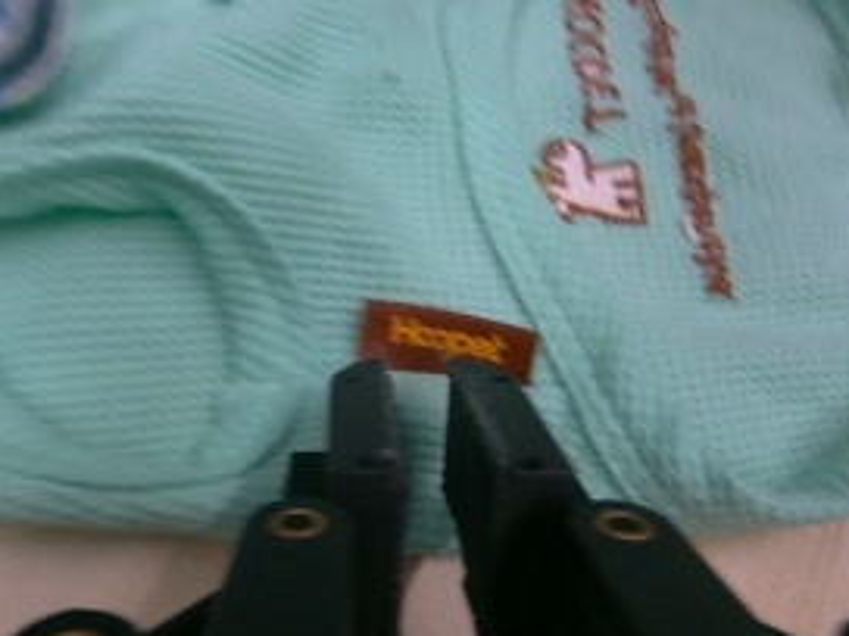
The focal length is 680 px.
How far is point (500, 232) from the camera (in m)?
0.133
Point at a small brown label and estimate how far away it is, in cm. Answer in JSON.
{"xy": [447, 341], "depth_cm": 10.8}
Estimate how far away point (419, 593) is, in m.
0.105
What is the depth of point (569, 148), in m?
0.146
